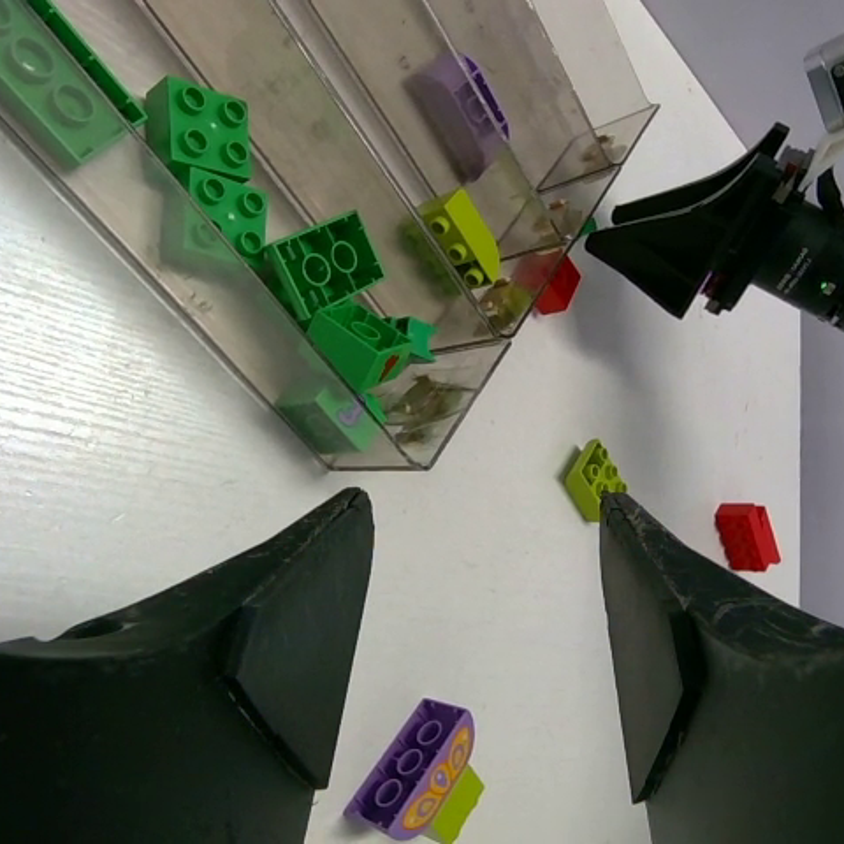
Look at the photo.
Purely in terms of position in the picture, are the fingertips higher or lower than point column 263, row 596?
higher
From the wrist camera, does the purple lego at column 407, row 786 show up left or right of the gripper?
left
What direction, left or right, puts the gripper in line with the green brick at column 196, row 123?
left
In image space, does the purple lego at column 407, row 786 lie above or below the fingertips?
below
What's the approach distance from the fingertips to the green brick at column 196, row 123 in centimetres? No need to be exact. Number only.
17
